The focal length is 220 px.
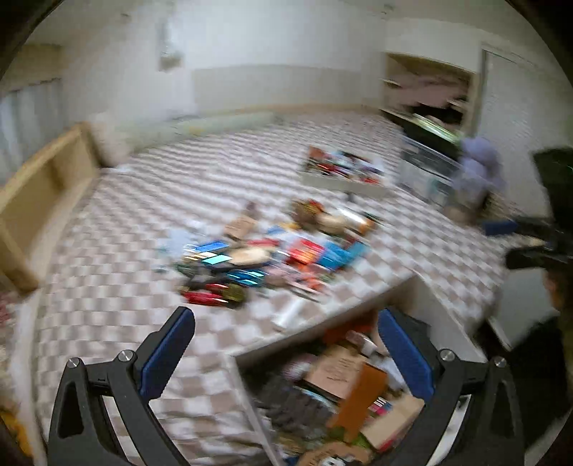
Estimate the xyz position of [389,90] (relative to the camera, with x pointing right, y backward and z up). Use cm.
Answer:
(84.3, -130.3, 125.6)

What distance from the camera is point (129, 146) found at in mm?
884

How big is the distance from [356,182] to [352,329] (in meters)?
0.494

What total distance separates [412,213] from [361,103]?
1290mm

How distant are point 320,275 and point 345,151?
62.6cm

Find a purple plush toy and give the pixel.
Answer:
(478, 172)

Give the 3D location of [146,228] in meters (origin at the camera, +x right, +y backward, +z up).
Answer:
(-0.399, -0.547, 0.049)

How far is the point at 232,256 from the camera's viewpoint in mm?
462

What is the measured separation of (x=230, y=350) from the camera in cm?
33.0

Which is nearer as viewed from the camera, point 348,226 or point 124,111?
point 348,226

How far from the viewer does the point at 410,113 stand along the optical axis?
1.230 metres

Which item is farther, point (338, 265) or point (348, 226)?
point (348, 226)

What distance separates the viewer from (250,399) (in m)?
0.211

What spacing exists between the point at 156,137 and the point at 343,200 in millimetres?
1047

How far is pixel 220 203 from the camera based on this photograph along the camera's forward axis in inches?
25.26

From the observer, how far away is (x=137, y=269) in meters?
0.440

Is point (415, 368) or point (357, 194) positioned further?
point (357, 194)

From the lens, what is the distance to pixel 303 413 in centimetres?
20.8
